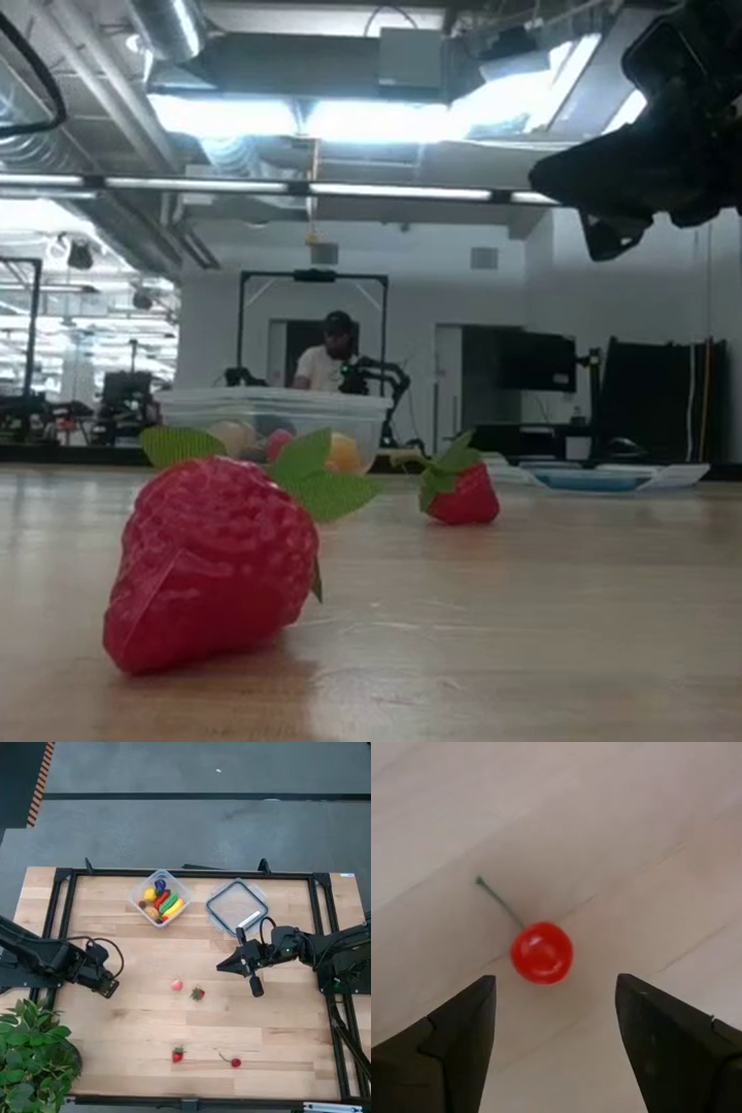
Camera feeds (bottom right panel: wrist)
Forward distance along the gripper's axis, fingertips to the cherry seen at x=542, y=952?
about 2.5cm
